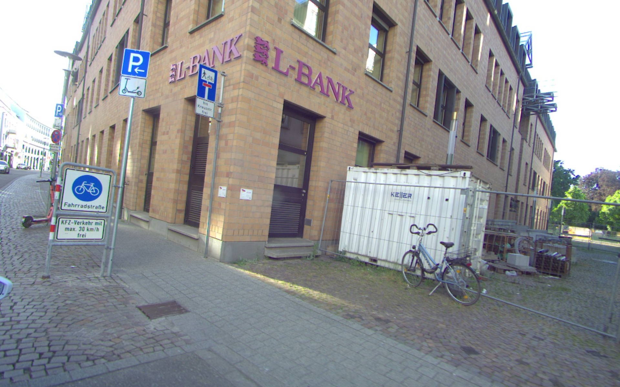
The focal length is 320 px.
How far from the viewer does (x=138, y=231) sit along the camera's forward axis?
8.99 meters

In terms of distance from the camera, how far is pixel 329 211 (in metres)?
8.66

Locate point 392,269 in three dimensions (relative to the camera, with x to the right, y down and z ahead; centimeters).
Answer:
(175, 140, 690)

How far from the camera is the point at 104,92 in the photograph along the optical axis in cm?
1702

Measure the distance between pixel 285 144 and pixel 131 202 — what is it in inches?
213

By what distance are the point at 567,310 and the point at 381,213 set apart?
3.94 meters

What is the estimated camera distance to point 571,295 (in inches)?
286

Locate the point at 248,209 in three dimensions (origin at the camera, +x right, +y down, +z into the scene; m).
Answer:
(-1.34, 0.15, 6.74)

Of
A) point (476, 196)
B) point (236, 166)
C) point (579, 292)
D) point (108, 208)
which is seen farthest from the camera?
point (579, 292)

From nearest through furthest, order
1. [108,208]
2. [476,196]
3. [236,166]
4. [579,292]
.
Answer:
[108,208], [236,166], [476,196], [579,292]

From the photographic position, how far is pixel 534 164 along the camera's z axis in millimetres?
34409

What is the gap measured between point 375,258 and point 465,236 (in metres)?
2.10

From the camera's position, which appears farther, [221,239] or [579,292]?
[579,292]

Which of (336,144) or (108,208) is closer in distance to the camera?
(108,208)

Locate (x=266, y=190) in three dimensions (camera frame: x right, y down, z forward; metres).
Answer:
(-0.99, -0.24, 7.08)

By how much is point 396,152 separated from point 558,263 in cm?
592

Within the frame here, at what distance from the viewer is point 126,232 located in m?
8.67

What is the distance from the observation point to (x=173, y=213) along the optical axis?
27.1ft

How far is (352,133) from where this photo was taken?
9174 millimetres

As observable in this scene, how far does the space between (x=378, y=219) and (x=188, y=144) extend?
5.25m

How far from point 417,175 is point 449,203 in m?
1.00

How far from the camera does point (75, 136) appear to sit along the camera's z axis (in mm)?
28661

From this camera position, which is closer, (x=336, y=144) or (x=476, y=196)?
(x=476, y=196)
